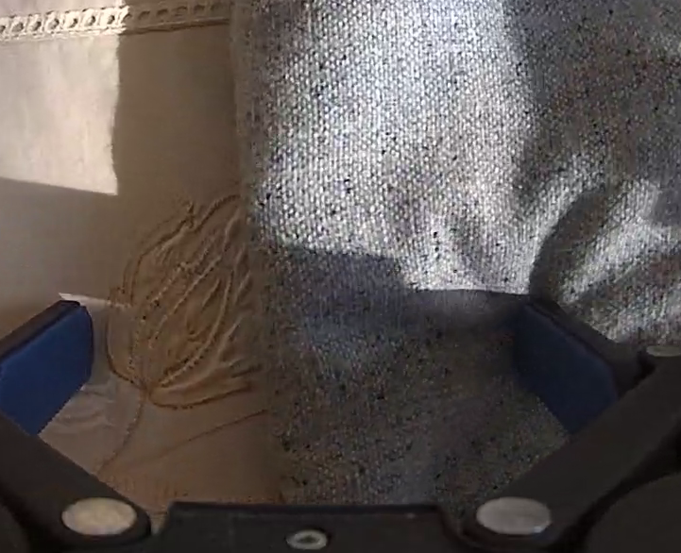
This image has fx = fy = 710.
The point at (553, 535) closer than the point at (173, 342)? Return a boolean. True
What depth would a depth sensor at the camera report for the point at (532, 159) (cm)? 13.2 cm
please estimate depth for the point at (80, 299)
(in cm) 13.4 cm
